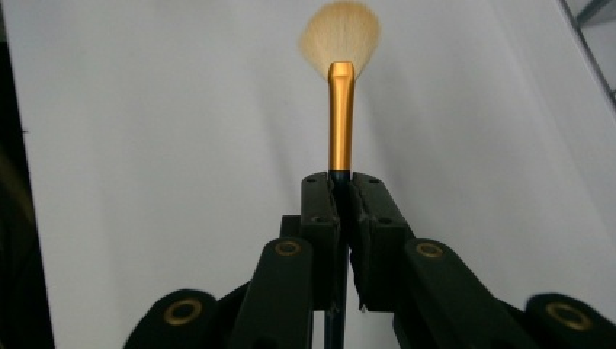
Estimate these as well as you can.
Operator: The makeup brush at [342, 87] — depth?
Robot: 8.3 cm.
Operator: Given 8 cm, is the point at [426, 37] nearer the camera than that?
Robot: No.
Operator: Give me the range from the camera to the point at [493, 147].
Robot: 16.4 cm.
